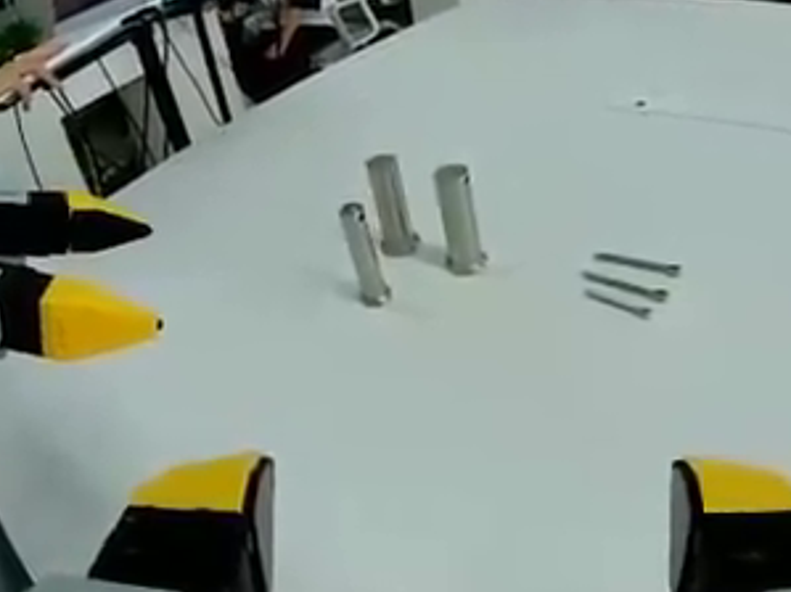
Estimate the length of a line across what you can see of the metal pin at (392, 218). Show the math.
True size ~ 6.8 cm
Endpoints: (375, 156), (403, 256)
Size in the image = sqrt((403 - 375)**2 + (256 - 156)**2) = 104 px
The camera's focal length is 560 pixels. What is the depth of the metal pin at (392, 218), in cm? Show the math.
Distance from the camera = focal length * true size / size in the image = 560 * 6.8 / 104 = 36.6 cm
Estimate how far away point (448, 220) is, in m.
0.321
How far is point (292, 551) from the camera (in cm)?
19.4
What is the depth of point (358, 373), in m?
0.279
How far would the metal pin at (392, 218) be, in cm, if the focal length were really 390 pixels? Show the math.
Distance from the camera = focal length * true size / size in the image = 390 * 6.8 / 104 = 25.5 cm
